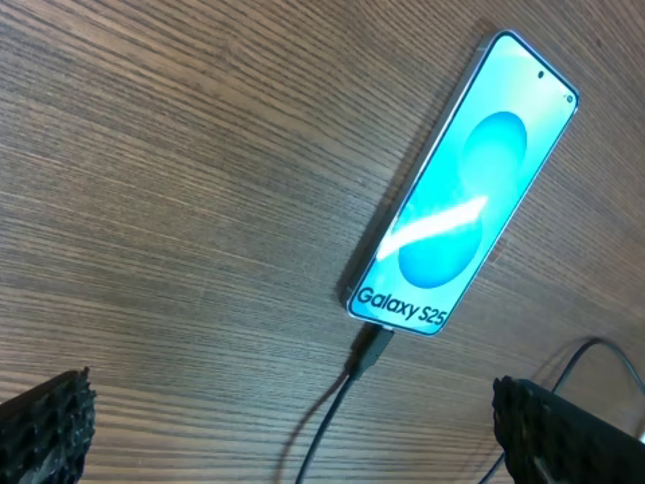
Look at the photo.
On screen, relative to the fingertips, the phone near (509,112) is higher.
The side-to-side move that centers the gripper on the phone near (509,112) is 0.10 m right.
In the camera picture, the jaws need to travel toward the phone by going up.
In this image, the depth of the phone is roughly 0.20 m.
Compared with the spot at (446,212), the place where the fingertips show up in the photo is lower.
